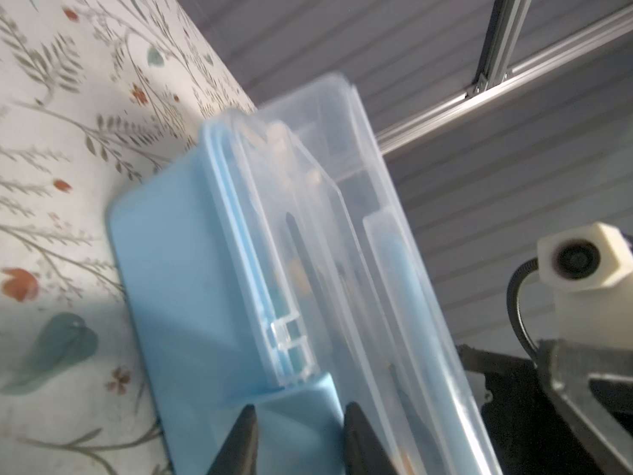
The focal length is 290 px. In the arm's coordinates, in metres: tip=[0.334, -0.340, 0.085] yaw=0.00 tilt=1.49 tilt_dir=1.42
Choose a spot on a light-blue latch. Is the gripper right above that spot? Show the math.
Light-blue latch: at (297, 400)
Going straight down, the gripper lands at: (297, 423)
Gap right in the image ≈ -0.004 m
Gap up in the image ≈ 0.005 m
Image right, in the arm's axes = (cos(yaw), sin(yaw)) = (cos(0.00), sin(0.00)) = (1.000, 0.000)
Image up, in the arm's axes = (-sin(yaw), cos(yaw)) = (0.000, 1.000)
Move = gap right × image right + gap up × image up = -0.004 × (1.000, 0.000) + 0.005 × (0.000, 1.000) = (-0.004, 0.005) m
New position = tip + move = (0.334, -0.340) + (-0.004, 0.005) = (0.330, -0.335) m
Length of the move = √((-0.004)² + 0.005²) = 0.006 m
Lined up (within 0.02 m)? 0.006 < 0.02, so yes
